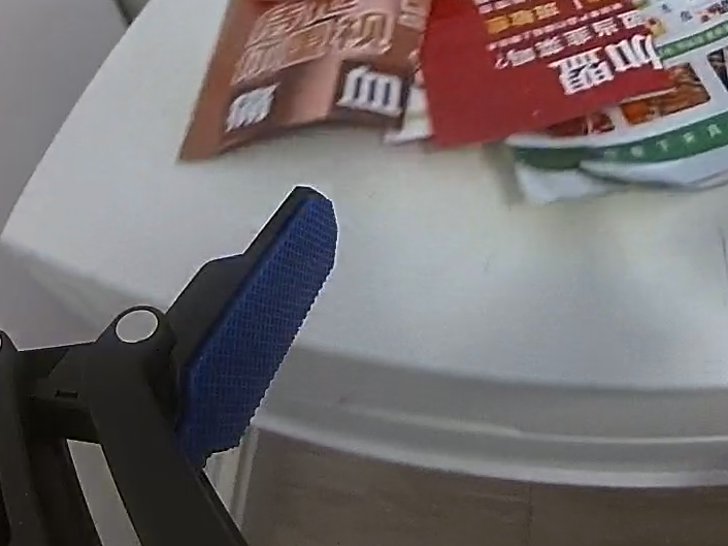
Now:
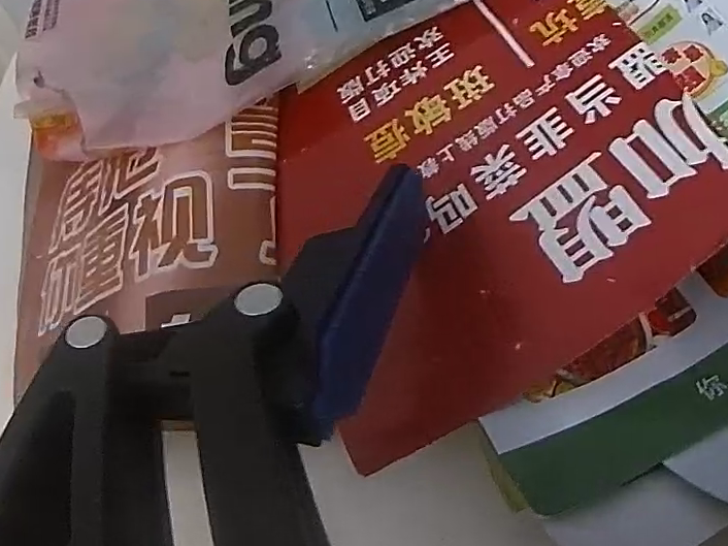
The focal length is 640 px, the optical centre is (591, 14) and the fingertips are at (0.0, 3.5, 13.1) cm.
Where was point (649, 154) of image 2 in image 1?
[622, 54]
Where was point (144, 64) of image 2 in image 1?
out of view
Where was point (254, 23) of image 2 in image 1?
out of view
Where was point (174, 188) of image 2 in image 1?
[369, 15]
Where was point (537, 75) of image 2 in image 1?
[581, 12]
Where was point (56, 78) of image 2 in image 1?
out of view
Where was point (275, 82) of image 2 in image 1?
out of view
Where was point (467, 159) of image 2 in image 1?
[536, 38]
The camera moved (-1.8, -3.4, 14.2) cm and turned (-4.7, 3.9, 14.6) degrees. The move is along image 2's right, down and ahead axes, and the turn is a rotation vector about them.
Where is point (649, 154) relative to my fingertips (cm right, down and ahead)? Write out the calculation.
Same point in image 1: (622, 54)
Lens distortion: small
Corrected for the turn = (622, 54) rotated by (4.7, -3.9, -14.6) degrees = (581, -2)
Shift in y = -2 - 154 = -156 px
Pixels from centre = -2 - 14 = -16 px
Depth = (focal length * move down - pixels from centre * move ahead) / shift = (640 * (-3.4) - (-16) * 14.2) / (-156) = (-2176 - (-227.2)) / (-156) = -1948.8 / (-156) = 12.5 cm
Right of the camera = (x - centre x) * depth / focal length = (649 - 591) * 12.5 / 640 = 1.1 cm
Down from the camera = (y - centre y) * depth / focal length = (154 - 14) * 12.5 / 640 = 2.7 cm
Offset = (right, down, depth) - fingertips = (1.1, 2.7, 12.5) - (0.0, 3.5, 13.1) = (1.1, -0.8, -0.6) cm
Between the fingers? yes
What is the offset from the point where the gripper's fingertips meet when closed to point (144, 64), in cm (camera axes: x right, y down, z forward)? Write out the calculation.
Same point in image 1: out of view, so can't triangulate
Depth by eye ~ 14.9 cm
Right of the camera ~ -12.7 cm
Down from the camera ~ 1.4 cm
Offset = (right, down, depth) - fingertips = (-12.7, 1.4, 14.9) - (0.0, 3.5, 13.1) = (-12.7, -2.1, 1.8) cm
Between the fingers? no
